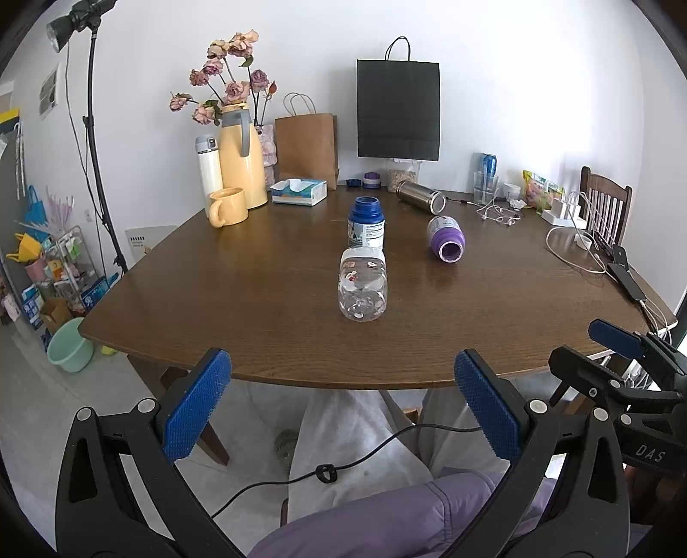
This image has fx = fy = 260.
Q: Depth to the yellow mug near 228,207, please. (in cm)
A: 58.5 centimetres.
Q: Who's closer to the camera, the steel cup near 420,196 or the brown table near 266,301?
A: The brown table.
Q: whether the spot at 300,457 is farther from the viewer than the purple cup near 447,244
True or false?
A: False.
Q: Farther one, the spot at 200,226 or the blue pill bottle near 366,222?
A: The spot at 200,226.
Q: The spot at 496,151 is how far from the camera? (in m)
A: 0.780 metres.
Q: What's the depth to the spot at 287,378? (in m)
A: 0.257 metres.
